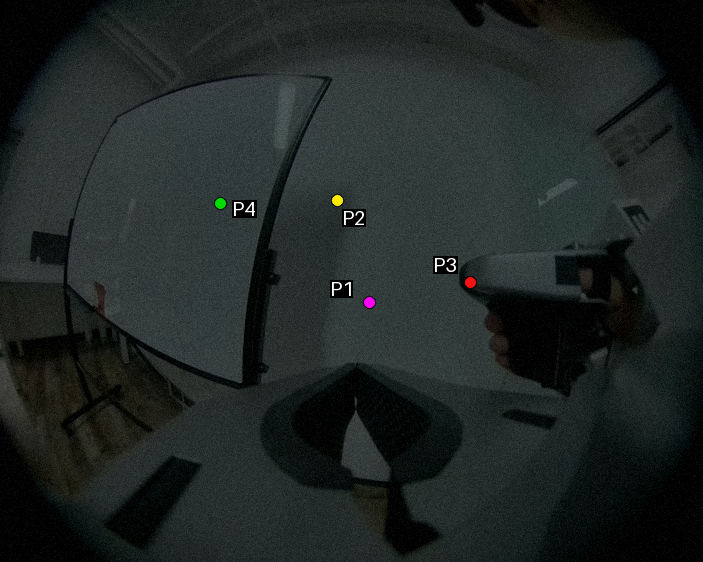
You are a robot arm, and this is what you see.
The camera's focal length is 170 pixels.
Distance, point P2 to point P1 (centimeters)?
That's roughly 40.5 cm.
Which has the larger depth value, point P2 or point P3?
Point P2 is the farther one.
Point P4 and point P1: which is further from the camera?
Point P1 is the farther one.
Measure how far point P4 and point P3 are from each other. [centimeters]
Just about 46.5 cm.
